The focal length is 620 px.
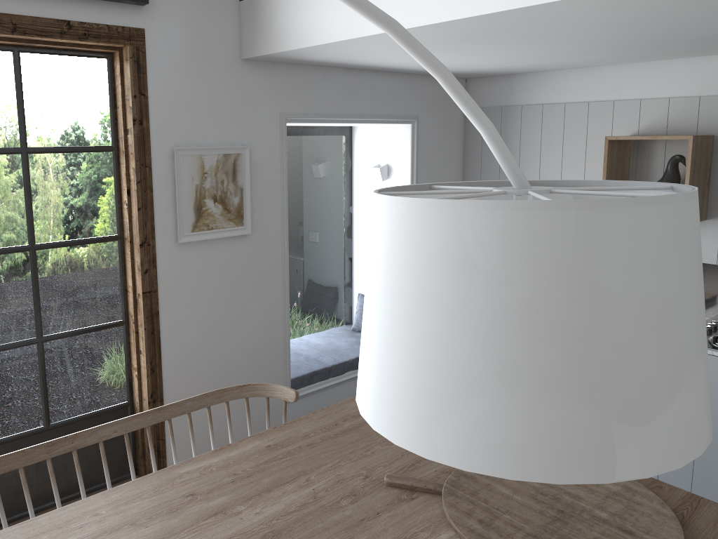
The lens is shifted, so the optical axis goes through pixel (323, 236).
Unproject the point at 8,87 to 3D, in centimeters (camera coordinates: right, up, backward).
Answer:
(-135, 64, -265)

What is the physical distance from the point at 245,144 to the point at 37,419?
167 centimetres

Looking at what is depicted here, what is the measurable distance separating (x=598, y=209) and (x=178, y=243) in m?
2.68

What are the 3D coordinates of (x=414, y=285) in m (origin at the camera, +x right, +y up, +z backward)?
(0.10, -0.06, -0.70)

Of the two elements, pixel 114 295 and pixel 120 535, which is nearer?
pixel 120 535

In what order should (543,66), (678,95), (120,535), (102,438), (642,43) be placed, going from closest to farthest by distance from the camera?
(120,535), (102,438), (642,43), (678,95), (543,66)

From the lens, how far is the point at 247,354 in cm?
346

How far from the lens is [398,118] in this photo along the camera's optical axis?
4.01 metres

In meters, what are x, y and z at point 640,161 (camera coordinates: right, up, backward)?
(1.83, 0.43, -3.58)

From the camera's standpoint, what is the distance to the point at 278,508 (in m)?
1.69

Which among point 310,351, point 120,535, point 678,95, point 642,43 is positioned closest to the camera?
point 120,535

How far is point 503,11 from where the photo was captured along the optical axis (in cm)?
204

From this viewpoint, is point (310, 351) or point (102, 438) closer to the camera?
point (102, 438)

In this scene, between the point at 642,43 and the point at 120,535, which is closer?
the point at 120,535

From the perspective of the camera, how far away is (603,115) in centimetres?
371

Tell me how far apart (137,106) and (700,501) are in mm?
2603

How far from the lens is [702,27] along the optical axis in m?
2.38

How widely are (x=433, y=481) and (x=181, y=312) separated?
173 cm

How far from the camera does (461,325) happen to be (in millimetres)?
662

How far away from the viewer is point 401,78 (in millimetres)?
3998

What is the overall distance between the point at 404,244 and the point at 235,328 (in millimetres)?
2777

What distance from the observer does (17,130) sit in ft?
8.84

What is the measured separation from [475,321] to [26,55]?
104 inches
